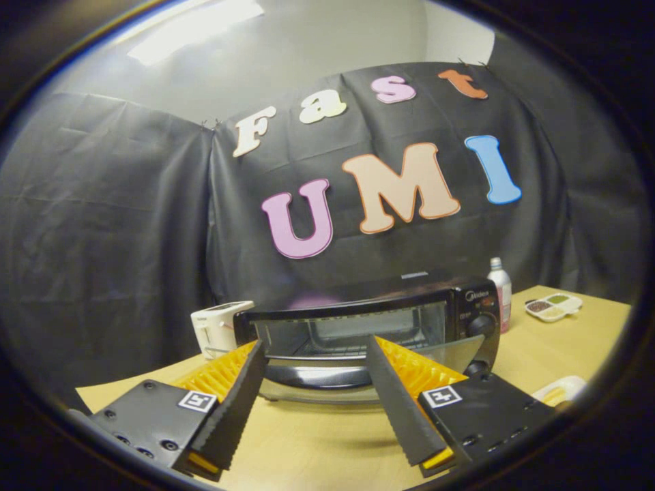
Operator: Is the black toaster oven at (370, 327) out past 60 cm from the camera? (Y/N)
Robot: N
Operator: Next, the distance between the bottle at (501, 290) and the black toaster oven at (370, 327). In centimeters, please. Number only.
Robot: 31.8
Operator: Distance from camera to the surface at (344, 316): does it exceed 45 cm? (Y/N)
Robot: N
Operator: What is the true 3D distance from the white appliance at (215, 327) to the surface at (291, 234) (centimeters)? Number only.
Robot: 51.7
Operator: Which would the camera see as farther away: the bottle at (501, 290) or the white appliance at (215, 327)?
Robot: white appliance
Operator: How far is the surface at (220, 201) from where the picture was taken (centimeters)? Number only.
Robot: 97.3
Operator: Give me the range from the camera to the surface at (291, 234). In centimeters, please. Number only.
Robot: 88.5
